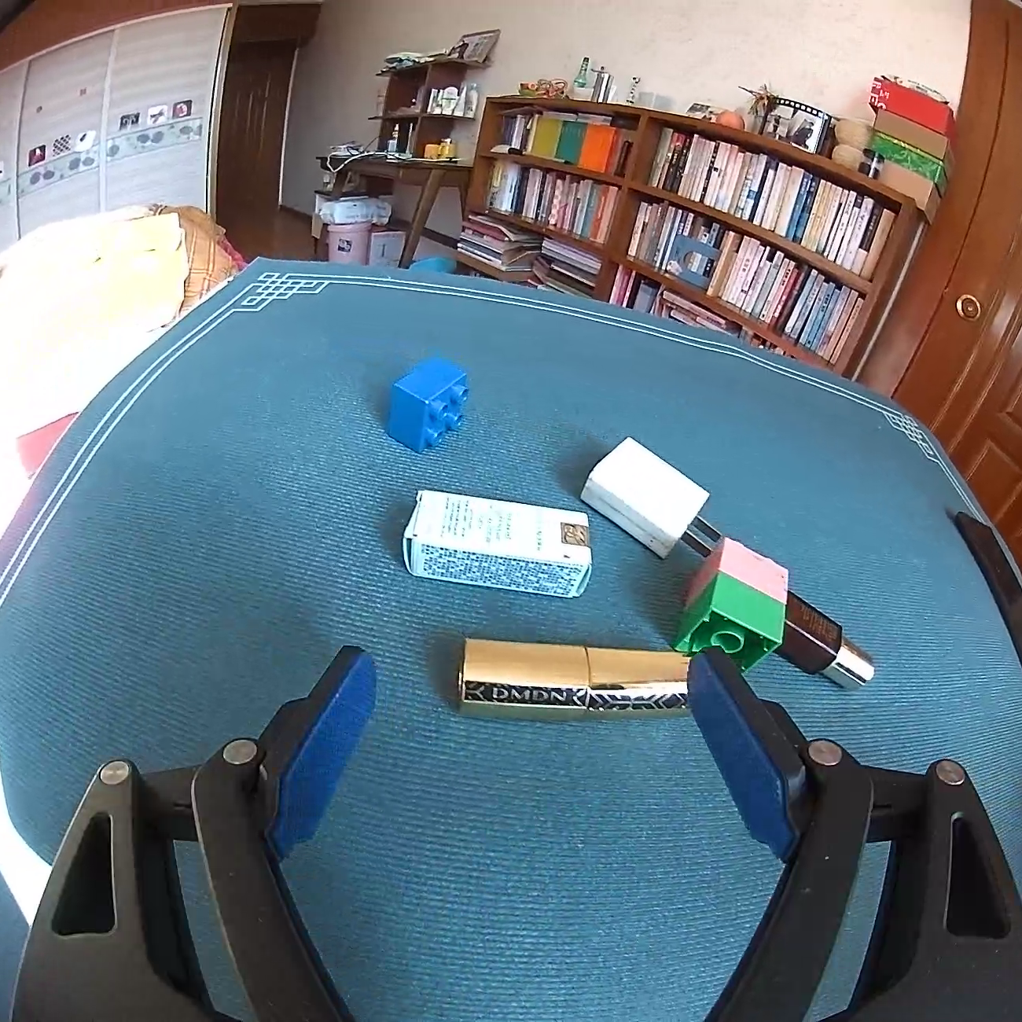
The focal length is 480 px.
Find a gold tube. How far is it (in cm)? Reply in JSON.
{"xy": [503, 679], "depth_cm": 13.5}
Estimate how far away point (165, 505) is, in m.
0.171
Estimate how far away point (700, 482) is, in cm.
25.3
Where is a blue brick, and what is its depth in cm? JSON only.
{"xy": [428, 395], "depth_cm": 19.8}
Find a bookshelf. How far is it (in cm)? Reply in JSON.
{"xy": [638, 126], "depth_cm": 105.8}
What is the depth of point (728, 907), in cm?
11.0
